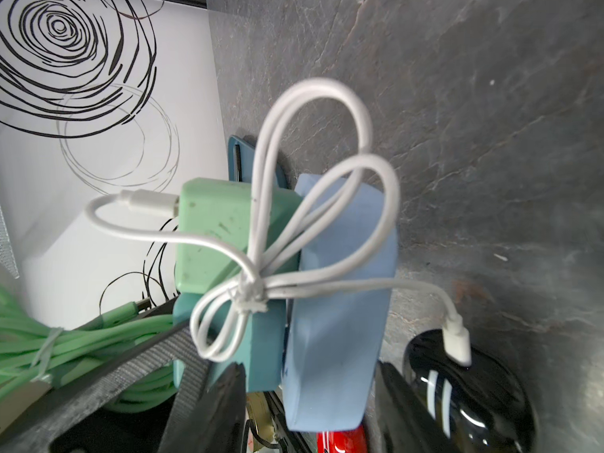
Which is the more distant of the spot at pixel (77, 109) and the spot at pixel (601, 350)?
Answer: the spot at pixel (77, 109)
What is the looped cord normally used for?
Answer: Charging or connecting devices
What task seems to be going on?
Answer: A gripper seems to be reaching for or handling the coloured blocks.
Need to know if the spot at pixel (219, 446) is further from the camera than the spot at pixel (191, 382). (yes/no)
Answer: no
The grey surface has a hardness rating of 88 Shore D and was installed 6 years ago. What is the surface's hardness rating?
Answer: 88 Shore D
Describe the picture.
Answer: A bundled white cable lies over green, teal and light blue blocks on a dark grey marbled surface, with dark gripper fingers at the bottom, a shiny black object to the right, and bundled green cable and a white surface with black scribbled loops on the left.
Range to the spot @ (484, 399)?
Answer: 11.1 cm
